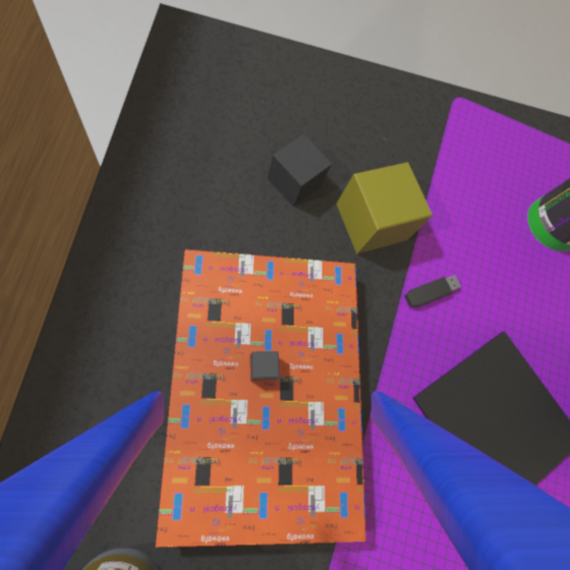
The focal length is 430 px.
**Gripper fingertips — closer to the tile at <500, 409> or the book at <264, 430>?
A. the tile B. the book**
B. the book

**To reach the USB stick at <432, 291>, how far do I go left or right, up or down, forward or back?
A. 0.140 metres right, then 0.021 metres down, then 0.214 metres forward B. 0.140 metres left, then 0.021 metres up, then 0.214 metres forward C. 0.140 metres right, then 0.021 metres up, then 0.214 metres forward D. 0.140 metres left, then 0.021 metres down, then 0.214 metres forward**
C. 0.140 metres right, then 0.021 metres up, then 0.214 metres forward

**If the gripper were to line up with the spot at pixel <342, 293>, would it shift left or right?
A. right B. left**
A. right

